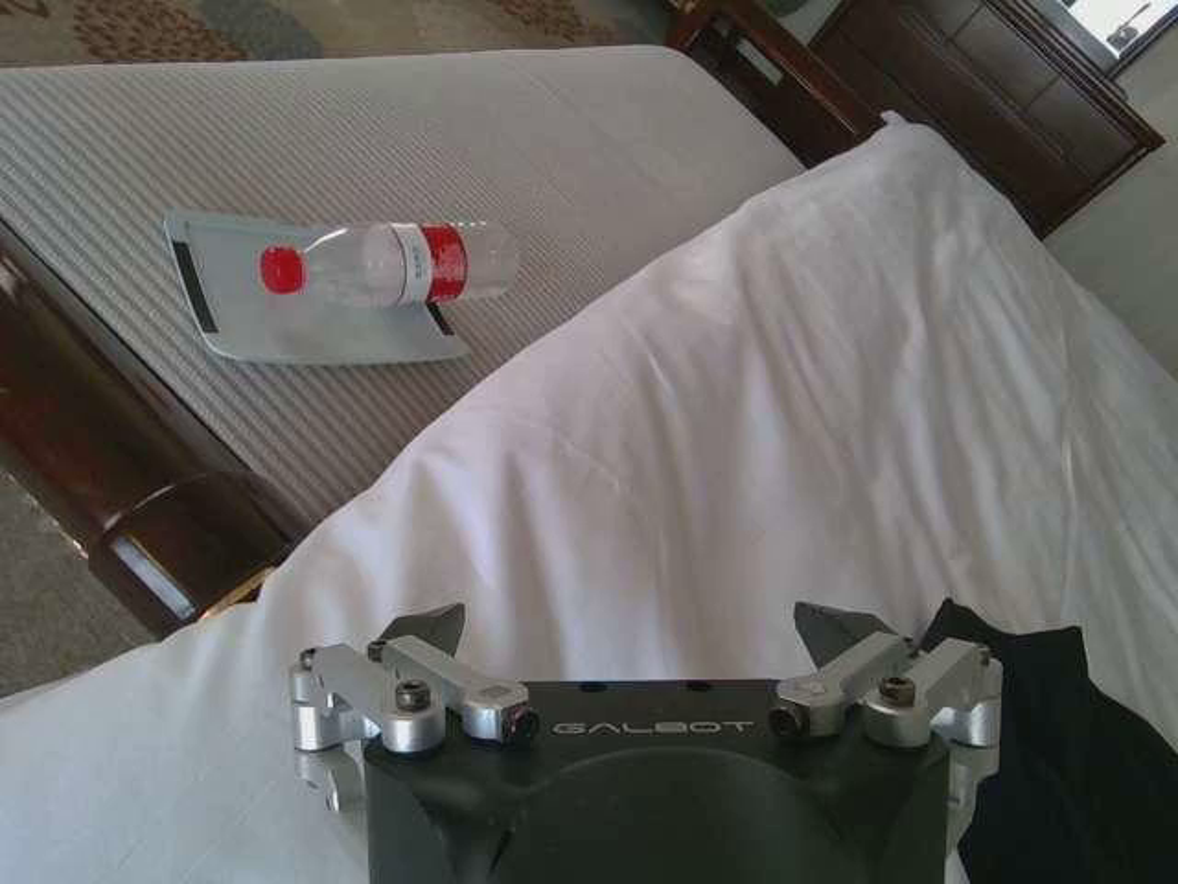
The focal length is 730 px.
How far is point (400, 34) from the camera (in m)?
1.830
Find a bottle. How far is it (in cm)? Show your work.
Position in the image: (381, 266)
Endpoints: (260, 267), (517, 262)
Apparent size = √((517 − 260)² + (267 − 262)²) = 257 px
Real size ≈ 21.0 cm
Depth = focal length × real size / apparent size = 730 × 21.0 / 257 = 59.6 cm
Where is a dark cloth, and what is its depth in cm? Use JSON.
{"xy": [1077, 805], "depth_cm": 33.6}
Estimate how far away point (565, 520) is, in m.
0.300
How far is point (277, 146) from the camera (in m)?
0.646
